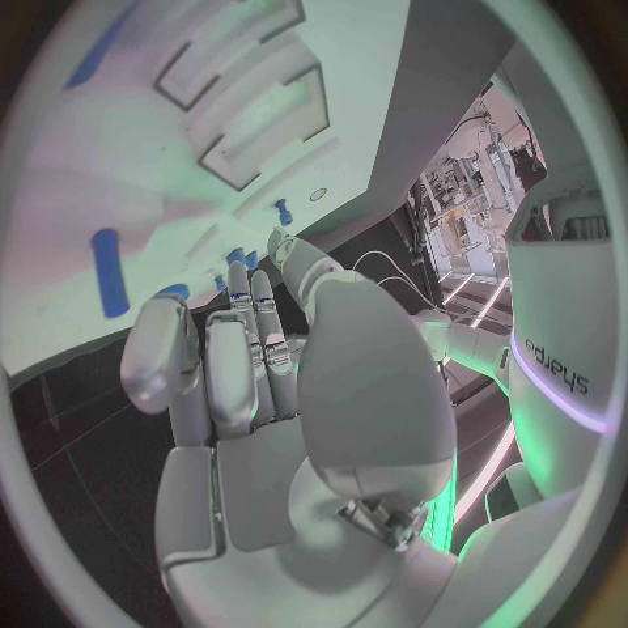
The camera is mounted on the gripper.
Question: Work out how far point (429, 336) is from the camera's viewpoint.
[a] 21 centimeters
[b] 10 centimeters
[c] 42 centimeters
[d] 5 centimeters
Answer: [c]

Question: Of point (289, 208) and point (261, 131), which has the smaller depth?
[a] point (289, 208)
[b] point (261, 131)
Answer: [b]

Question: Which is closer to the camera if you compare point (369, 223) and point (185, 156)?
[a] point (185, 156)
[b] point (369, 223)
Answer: [a]

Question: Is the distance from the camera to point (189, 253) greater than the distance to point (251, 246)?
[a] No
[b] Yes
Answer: [a]

